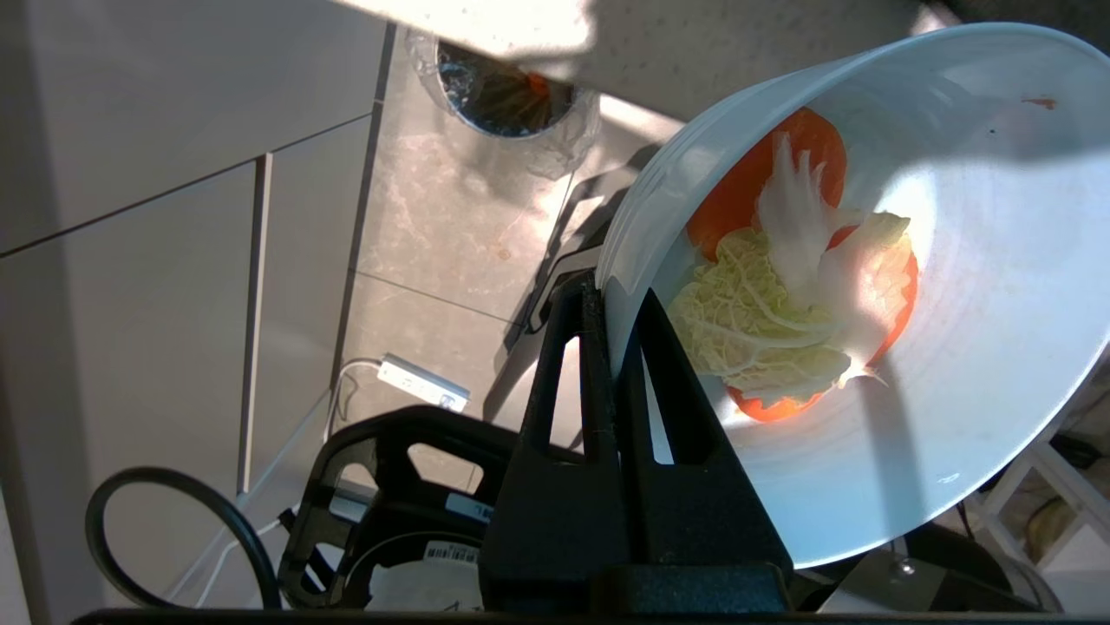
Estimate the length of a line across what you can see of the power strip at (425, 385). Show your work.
True span ≈ 20.9 cm
Edge pixels: (381, 364), (465, 404)
Span in pixels = √((465 - 381)² + (404 - 364)²) = 93 px
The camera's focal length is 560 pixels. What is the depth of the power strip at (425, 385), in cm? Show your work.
Depth = focal length · true span / span in pixels = 560 · 20.9 / 93 = 125.8 cm
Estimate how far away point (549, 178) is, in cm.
103.3
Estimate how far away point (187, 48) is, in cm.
44.4
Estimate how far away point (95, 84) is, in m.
0.373
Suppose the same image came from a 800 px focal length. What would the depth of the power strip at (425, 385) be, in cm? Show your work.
Depth = focal length · true span / span in pixels = 800 · 20.9 / 93 = 179.8 cm
